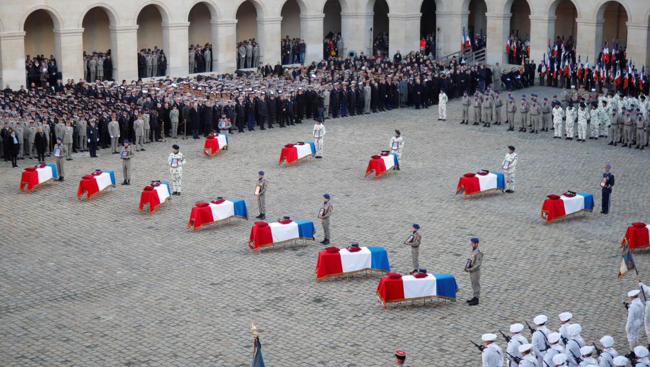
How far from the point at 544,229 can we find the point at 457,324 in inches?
258

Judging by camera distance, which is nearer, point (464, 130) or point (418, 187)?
point (418, 187)

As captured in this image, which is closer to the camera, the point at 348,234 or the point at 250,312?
the point at 250,312

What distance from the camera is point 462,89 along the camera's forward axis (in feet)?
141

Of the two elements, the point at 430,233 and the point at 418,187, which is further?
the point at 418,187

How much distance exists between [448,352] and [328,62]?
32739mm

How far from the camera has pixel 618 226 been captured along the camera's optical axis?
2242 cm

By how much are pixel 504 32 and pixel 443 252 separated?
30639 mm

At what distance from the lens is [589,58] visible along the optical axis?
1771 inches

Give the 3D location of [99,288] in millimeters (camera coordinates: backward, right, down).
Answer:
(-18519, -4639, 2154)

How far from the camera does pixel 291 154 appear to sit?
28.8 metres

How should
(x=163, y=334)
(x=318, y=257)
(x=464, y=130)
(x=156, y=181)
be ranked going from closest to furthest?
(x=163, y=334)
(x=318, y=257)
(x=156, y=181)
(x=464, y=130)

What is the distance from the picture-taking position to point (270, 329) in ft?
53.9

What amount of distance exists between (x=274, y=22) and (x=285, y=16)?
606 cm

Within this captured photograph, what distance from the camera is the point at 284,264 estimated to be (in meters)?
20.0

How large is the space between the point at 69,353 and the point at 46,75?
92.5 feet

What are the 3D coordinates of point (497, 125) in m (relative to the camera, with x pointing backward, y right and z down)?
(-36.03, 6.89, -2.31)

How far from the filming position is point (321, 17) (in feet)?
165

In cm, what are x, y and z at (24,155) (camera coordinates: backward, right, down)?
(-3096, -1033, -96)

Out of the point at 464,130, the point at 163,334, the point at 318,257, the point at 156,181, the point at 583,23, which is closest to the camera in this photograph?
the point at 163,334

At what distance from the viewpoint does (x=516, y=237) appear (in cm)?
2164

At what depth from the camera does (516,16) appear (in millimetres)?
54176

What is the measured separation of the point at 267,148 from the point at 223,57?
1628cm
